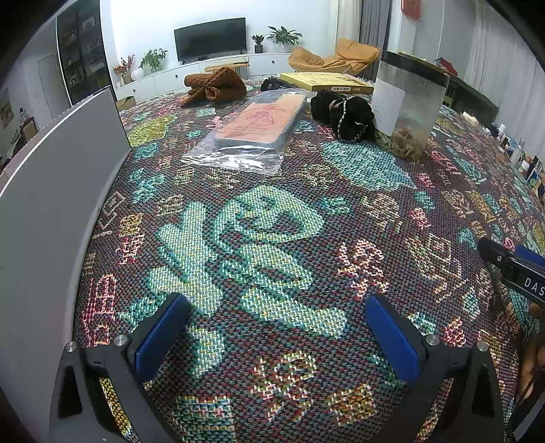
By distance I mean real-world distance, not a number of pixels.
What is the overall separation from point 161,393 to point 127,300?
6.1cm

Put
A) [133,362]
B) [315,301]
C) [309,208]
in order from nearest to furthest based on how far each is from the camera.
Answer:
[133,362], [315,301], [309,208]

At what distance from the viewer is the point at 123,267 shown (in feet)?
0.378

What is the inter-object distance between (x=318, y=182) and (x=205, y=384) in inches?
6.29

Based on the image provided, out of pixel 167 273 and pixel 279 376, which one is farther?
pixel 167 273

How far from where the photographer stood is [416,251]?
125mm

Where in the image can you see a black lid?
(413,65)

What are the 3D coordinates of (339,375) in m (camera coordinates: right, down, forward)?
(0.031, 0.069, 0.083)

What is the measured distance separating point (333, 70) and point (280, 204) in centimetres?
181.2

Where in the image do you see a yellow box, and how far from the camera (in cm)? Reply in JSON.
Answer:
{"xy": [326, 81], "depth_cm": 32.5}

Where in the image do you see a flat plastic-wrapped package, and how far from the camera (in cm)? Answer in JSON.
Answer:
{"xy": [259, 126], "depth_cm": 20.2}

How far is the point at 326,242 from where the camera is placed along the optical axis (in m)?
0.131

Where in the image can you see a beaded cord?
(343, 115)

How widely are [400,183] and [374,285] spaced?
0.360 ft

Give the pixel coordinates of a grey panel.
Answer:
[51,191]

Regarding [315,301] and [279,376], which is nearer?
[279,376]

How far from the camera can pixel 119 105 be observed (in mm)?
1553

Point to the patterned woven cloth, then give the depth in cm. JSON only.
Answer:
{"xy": [273, 238], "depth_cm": 13.2}

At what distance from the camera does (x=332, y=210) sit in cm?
14.7

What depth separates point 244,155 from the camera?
0.180 m

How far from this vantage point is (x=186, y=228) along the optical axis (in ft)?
0.444

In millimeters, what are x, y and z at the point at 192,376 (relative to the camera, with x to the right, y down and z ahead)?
(-41, 70, 81)

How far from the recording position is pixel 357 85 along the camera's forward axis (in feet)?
1.095
